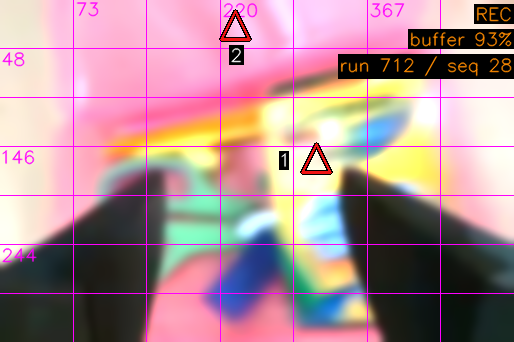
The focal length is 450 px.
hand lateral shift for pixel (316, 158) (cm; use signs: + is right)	+3.3
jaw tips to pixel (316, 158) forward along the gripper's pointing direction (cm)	8.2
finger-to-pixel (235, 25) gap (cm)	18.1
